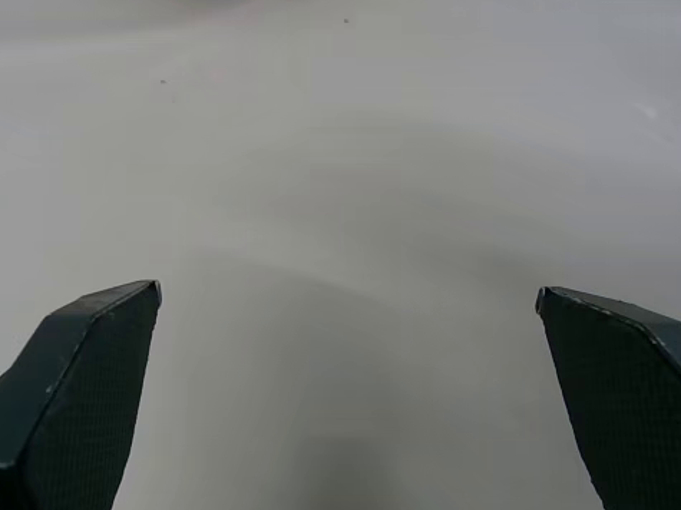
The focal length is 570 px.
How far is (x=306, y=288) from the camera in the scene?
0.15 metres

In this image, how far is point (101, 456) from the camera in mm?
70

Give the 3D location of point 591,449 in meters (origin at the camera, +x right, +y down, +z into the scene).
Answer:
(0.037, 0.029, 0.085)

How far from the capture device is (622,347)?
3.08 inches

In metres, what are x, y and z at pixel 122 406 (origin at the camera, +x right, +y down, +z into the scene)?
(-0.031, 0.022, 0.079)

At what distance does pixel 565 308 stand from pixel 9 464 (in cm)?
8.2

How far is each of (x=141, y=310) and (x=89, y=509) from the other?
0.03 metres

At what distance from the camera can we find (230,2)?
0.974 ft

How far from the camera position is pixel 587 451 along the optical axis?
8.6 centimetres

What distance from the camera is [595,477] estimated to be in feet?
0.27

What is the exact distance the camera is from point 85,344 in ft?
0.22

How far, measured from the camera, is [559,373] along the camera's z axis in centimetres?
9.5

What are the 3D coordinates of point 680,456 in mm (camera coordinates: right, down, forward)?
(40, 24, 67)

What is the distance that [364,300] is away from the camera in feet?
0.49
